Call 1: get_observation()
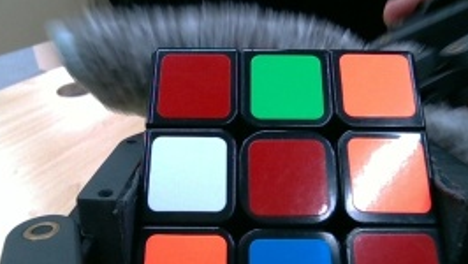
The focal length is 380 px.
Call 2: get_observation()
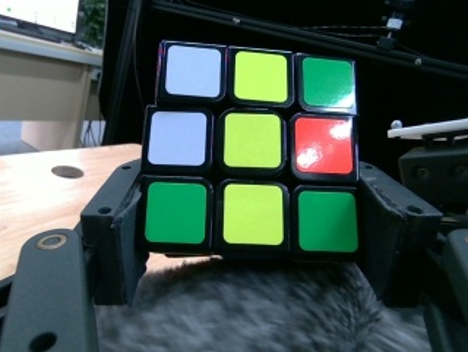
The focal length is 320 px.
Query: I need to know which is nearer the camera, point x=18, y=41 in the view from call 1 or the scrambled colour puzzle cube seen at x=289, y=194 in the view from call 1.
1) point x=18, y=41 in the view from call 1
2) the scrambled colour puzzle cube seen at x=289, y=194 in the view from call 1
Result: 2
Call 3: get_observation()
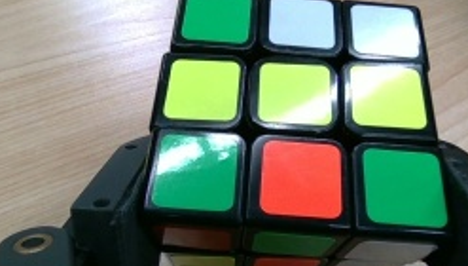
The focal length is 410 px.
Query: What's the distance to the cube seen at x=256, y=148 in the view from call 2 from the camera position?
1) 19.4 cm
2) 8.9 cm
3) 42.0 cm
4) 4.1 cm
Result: 2
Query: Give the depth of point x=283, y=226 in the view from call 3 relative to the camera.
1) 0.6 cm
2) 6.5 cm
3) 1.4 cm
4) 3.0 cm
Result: 2
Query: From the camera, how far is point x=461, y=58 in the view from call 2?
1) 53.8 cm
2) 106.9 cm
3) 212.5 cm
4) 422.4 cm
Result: 2
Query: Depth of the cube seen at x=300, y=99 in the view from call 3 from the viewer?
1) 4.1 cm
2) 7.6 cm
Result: 2
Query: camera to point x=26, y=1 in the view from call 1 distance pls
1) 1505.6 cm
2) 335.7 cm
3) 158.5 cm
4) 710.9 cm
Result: 3
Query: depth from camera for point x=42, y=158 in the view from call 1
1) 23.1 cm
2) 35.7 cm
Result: 2
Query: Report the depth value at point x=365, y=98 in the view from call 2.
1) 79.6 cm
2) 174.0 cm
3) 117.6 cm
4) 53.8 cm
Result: 3
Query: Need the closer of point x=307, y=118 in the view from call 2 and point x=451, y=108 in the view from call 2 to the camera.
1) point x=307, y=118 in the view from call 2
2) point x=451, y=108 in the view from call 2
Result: 1
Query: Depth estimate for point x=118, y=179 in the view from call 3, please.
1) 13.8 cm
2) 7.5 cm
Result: 2
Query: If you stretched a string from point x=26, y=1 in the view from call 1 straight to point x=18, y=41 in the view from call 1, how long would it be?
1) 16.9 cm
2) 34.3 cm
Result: 1
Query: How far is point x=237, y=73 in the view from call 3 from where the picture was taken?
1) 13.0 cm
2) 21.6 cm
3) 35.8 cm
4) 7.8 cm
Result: 4
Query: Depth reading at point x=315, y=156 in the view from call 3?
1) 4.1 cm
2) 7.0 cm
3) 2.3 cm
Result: 2
